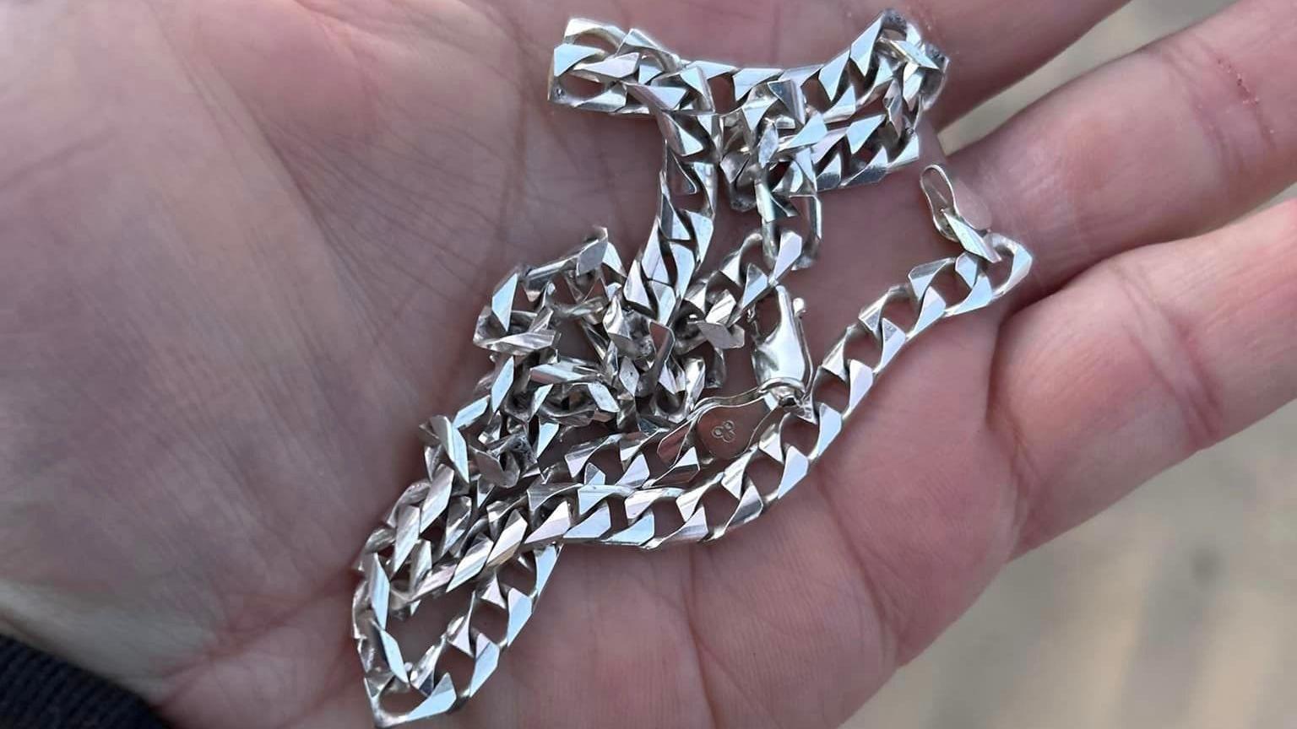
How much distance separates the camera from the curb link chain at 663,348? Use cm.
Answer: About 18.1 centimetres from the camera.
